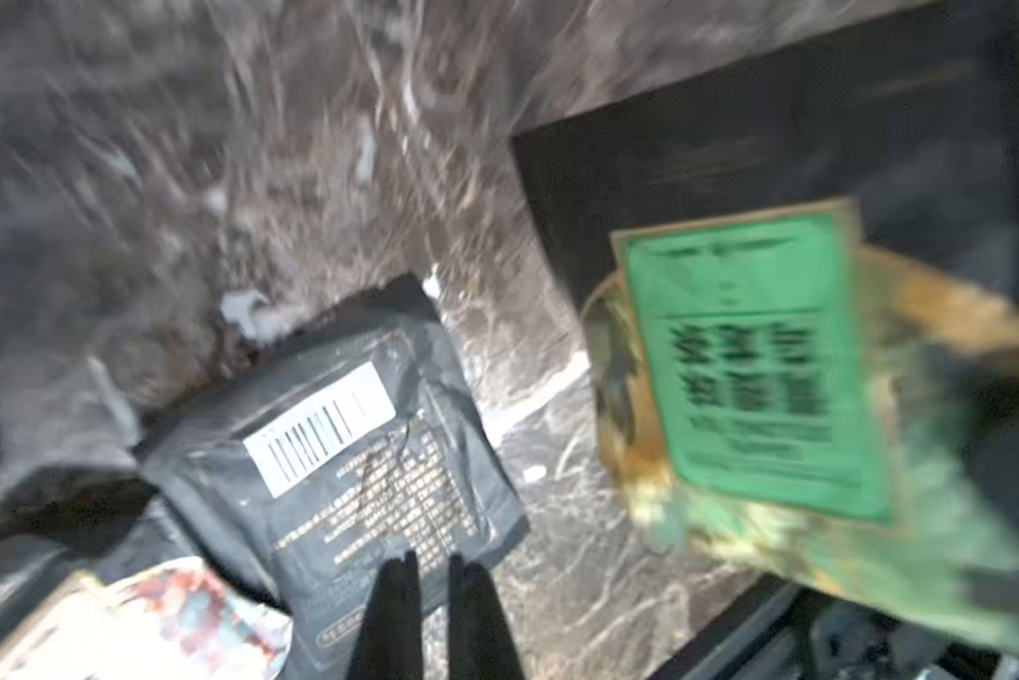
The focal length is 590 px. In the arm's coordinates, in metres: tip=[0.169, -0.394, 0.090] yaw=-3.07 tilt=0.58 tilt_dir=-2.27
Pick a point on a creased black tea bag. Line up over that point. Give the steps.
Creased black tea bag: pixel (345, 465)
Where the gripper would land: (346, 441)
Error right in the image ≈ 0.000 m
Error up in the image ≈ -0.006 m
Image right, in the arm's axes = (cos(yaw), sin(yaw)) = (cos(-3.07), sin(-3.07)) = (-0.997, -0.072)
Image up, in the arm's axes = (-sin(yaw), cos(yaw)) = (0.072, -0.997)
Move = error right × image right + error up × image up = 0.000 × (-0.997, -0.072) + (-0.006) × (0.072, -0.997) = (0.000, 0.006) m
Target = tip + move = (0.169, -0.394) + (0.000, 0.006) = (0.169, -0.388) m
Length of the move = √(0.000² + 0.006²) = 0.006 m
Lined up before the move (within 0.02 m)? 0.006 < 0.02, so yes
